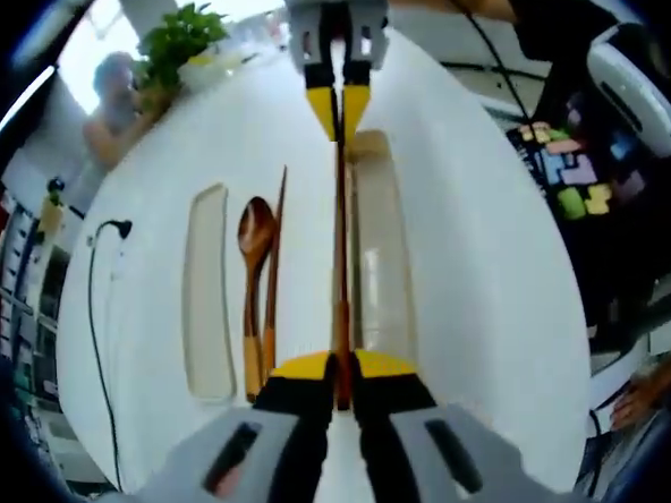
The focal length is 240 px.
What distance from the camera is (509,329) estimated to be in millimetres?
130

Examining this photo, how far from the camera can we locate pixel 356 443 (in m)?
0.123

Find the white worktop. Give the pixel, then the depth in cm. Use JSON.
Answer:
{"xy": [485, 262], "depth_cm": 15.5}

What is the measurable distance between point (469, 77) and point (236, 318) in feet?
7.689

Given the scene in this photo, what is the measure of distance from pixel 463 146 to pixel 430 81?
0.575 feet

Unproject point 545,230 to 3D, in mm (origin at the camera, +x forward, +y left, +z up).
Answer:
(149, -187, 18)

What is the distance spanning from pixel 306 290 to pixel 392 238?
79mm

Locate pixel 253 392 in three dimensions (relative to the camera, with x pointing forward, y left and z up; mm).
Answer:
(147, 62, -106)

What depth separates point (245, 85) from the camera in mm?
448

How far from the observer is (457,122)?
226 millimetres

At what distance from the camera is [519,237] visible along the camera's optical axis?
154mm

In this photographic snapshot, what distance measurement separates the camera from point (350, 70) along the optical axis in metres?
0.141

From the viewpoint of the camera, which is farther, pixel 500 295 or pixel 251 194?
pixel 251 194

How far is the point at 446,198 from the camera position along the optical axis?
0.613 ft

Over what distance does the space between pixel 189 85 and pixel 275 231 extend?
0.810 metres

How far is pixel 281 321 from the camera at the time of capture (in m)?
0.175

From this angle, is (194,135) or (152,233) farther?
(194,135)
